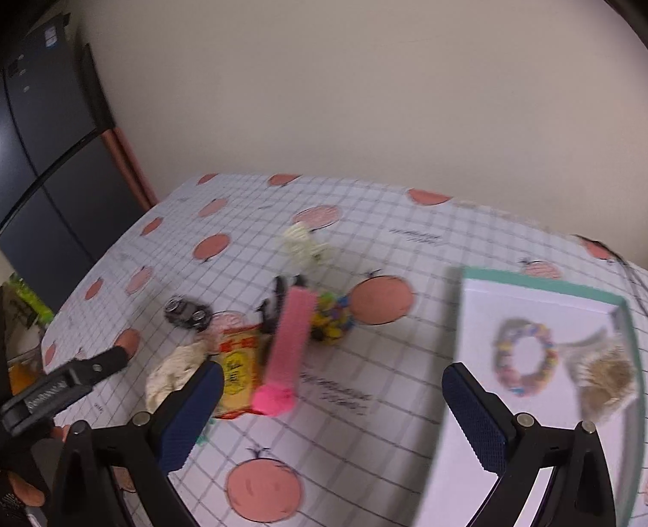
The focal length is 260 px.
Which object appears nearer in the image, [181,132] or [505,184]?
[505,184]

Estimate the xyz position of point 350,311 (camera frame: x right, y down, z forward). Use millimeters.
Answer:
(26, 48, 263)

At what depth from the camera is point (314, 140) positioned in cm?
50.5

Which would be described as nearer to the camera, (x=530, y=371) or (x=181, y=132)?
(x=530, y=371)

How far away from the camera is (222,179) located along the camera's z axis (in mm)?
624

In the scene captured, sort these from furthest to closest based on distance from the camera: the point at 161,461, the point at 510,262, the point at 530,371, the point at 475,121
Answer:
the point at 475,121, the point at 510,262, the point at 530,371, the point at 161,461

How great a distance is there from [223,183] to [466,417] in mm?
658

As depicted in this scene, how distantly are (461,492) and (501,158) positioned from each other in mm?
427

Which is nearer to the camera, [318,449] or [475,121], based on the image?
[318,449]

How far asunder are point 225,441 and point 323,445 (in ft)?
0.301

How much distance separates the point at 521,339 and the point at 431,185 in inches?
12.42

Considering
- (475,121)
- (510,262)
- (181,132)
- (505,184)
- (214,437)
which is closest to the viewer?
(214,437)

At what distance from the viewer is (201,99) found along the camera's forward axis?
23.35 inches

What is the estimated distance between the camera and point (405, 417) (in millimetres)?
176

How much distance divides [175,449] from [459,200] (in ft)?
1.371

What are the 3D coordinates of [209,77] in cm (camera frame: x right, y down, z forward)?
(-30.4, -49.8, 52.2)

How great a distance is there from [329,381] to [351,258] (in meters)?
0.152

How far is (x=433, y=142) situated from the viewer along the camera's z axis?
374mm

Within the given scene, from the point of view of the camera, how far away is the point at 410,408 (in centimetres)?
18.1

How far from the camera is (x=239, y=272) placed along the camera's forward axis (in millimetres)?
345

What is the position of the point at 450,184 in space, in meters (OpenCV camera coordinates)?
(0.215, -0.140, 0.402)

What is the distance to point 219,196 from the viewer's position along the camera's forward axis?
0.547m

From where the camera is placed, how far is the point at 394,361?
21.4 cm
